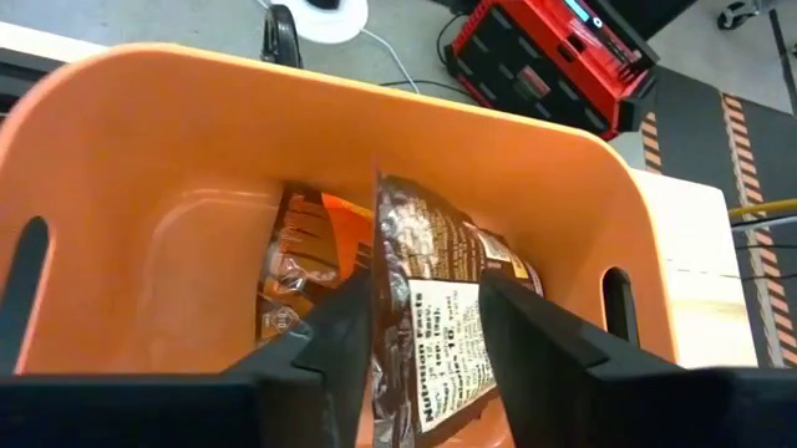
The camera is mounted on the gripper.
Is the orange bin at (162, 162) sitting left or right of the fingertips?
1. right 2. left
2
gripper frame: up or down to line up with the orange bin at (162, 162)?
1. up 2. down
1
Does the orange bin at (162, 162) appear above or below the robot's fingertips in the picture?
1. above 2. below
1
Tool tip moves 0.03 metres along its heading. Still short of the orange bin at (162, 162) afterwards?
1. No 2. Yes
2
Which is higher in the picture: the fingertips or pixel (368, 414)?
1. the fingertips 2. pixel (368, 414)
1
